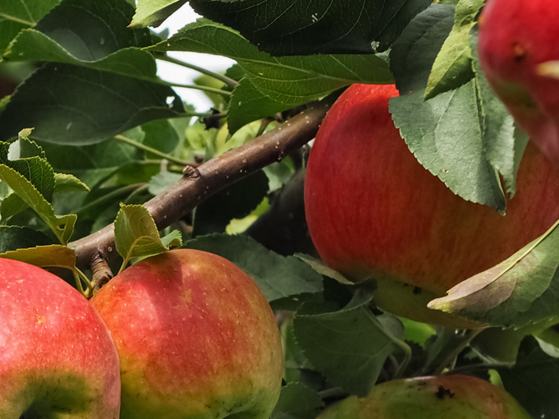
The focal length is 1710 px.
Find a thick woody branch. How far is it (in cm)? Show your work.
Location: (216, 177)
Edge pixels: (76, 258), (328, 108)
Size in pixels = sqrt((328 - 76)^2 + (258 - 108)^2) = 293 px
Real size ≈ 8.5 cm
Depth = focal length * real size / size in pixels = 1710 * 8.5 / 293 = 49.6 cm
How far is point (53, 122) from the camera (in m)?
0.542
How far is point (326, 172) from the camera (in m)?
0.477
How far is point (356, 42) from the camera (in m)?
0.458
